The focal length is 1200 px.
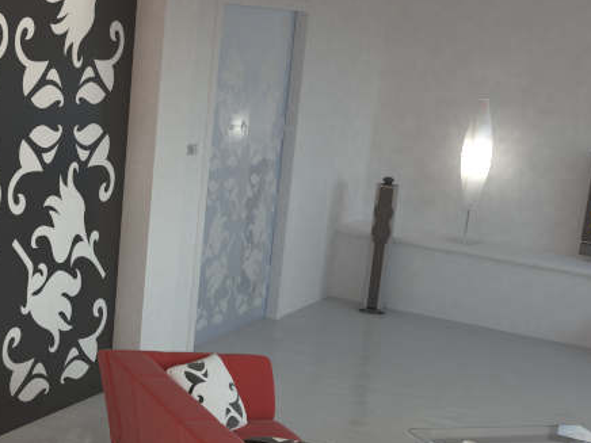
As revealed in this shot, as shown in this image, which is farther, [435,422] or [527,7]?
[527,7]

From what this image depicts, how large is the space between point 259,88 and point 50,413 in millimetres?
3234

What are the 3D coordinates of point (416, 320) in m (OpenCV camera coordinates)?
(1.04, 0.86, 10.39)

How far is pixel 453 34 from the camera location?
10.9 meters

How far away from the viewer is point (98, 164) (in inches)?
280

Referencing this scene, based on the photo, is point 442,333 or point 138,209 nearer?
point 138,209

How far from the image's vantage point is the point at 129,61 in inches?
285

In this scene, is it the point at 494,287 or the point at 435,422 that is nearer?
the point at 435,422

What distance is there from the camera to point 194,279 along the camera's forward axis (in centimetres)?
843

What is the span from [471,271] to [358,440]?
3544mm

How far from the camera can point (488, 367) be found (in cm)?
911

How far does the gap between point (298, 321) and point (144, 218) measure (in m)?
2.84

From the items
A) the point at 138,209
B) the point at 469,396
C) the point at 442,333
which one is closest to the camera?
the point at 138,209

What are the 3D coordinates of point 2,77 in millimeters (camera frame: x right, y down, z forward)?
(-1501, -733, 6152)

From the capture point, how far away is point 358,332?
9.76 m

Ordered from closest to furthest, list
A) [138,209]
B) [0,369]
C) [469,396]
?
[0,369]
[138,209]
[469,396]

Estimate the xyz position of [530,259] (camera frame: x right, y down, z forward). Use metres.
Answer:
(1.96, 0.32, 10.18)

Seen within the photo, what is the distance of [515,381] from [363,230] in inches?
95.0

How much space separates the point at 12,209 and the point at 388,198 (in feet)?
14.8

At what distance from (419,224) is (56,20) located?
5388 mm

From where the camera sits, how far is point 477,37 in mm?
10798

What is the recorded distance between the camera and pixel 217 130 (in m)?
8.64

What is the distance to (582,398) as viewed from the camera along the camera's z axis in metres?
8.56
